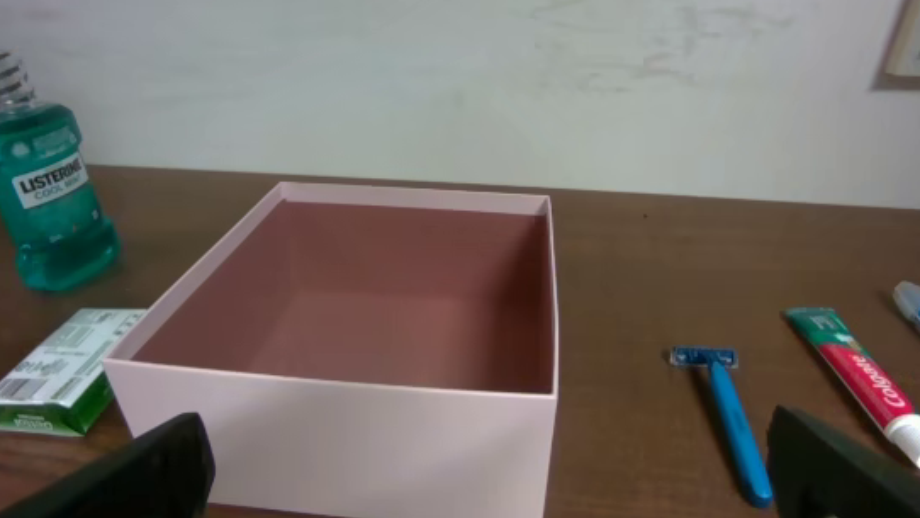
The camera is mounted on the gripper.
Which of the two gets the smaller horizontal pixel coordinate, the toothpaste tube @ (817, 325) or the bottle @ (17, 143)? The bottle
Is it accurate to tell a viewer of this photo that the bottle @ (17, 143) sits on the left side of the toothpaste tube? Yes
